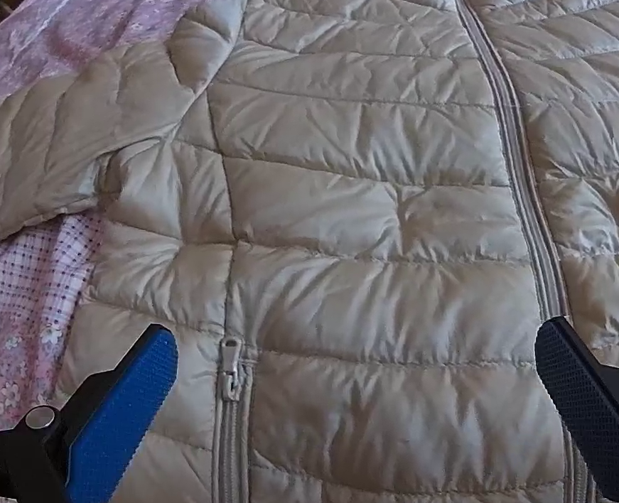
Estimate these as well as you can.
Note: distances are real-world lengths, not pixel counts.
dist the spot at x=144, y=490 to the spot at x=321, y=223?
13.5 centimeters
dist the spot at x=200, y=418 to the spot at x=374, y=157?
14.0 centimeters
dist the spot at x=416, y=143 to the spot at x=374, y=359?
10.8 centimeters
Need depth of the spot at x=374, y=157 from the camera.
20.2 centimeters
Of the spot at x=374, y=359 and the spot at x=321, y=223, which is a longer way from the camera?
The spot at x=321, y=223
